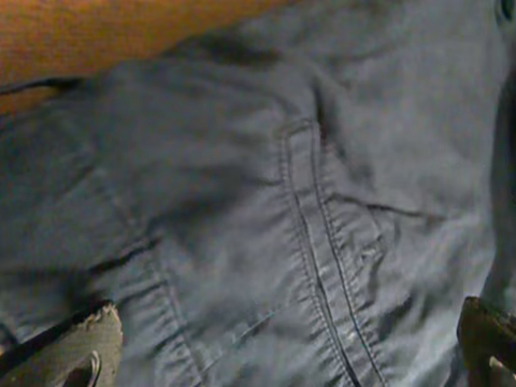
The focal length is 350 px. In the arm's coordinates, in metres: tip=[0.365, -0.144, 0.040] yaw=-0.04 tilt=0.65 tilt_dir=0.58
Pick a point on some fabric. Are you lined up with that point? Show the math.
Fabric: pixel (318, 175)
Going straight down, the gripper lands at: (219, 265)
Offset right in the image: about 0.049 m
Offset up in the image: about 0.036 m
Image right, in the arm's axes = (cos(yaw), sin(yaw)) = (cos(-0.04), sin(-0.04)) = (0.999, -0.040)
Image up, in the arm's axes = (-sin(yaw), cos(yaw)) = (0.040, 0.999)
Move = offset right * image right + offset up * image up = 0.049 * (0.999, -0.040) + 0.036 * (0.040, 0.999) = (0.050, 0.034) m
New position = tip + move = (0.365, -0.144) + (0.050, 0.034) = (0.415, -0.110) m
Length of the move = sqrt(0.050^2 + 0.034^2) = 0.060 m
Lined up (within 0.02 m)? 0.060 >= 0.02, so no
